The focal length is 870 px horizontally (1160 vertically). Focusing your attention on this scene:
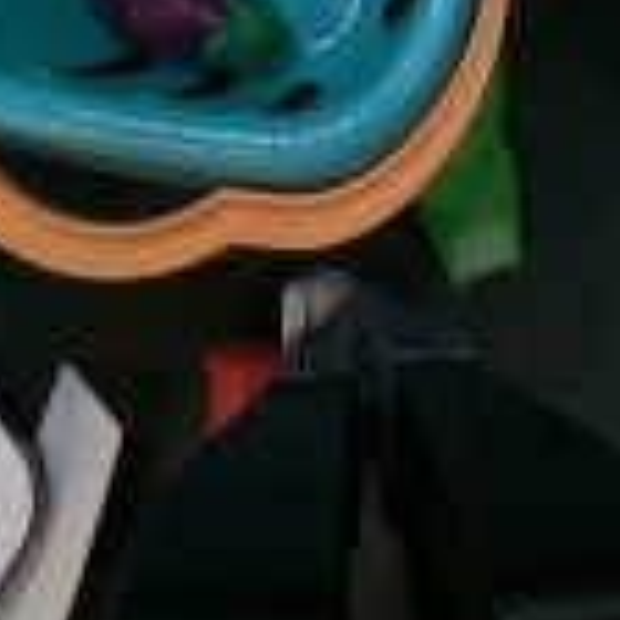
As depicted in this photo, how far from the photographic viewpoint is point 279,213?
0.749 ft

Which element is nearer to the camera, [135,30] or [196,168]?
[196,168]

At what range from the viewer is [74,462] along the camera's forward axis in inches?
13.99

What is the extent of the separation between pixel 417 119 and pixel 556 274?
12.2 centimetres

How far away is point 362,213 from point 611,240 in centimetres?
13.0

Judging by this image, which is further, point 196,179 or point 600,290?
point 600,290

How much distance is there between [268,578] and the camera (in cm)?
7.8

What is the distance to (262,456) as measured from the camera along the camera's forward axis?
9.6 cm

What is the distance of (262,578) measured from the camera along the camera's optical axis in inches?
3.05

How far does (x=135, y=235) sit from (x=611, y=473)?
173mm

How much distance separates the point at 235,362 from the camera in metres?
0.321

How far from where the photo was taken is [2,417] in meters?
0.337

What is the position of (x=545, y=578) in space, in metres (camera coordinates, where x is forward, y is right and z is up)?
(0.074, 0.020, -0.017)

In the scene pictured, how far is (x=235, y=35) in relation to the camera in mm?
308

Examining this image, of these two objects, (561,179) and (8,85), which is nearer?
(8,85)

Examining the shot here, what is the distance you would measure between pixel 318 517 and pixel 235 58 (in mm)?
242

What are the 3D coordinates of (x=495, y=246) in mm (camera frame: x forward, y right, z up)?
(315, 67, 18)

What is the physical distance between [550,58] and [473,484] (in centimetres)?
25.2

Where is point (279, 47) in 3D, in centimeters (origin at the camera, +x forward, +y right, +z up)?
(32.0, -1.1, 7.4)

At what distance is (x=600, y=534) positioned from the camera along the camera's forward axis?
7.8 cm

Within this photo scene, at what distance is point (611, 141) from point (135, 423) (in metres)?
0.204
